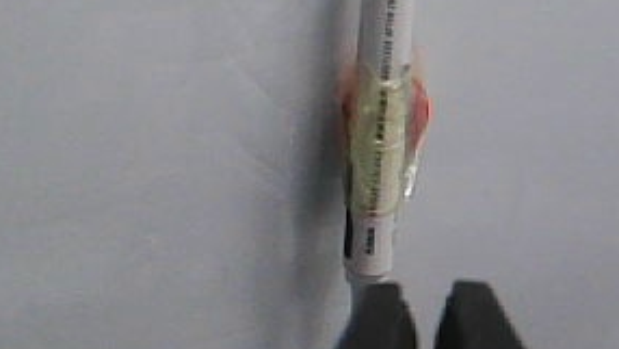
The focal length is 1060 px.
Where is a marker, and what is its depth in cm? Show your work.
Position in the image: (382, 92)
Edges: (353, 82), (411, 84)
Size in the image = sqrt((411 - 353)^2 + (84 - 82)^2) = 58 px
Actual size: about 1.6 cm
Distance = focal length * actual size / size in the image = 1060 * 1.6 / 58 = 29.2 cm
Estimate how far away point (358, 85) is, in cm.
29.2
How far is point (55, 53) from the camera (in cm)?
26.2
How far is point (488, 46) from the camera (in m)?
0.328
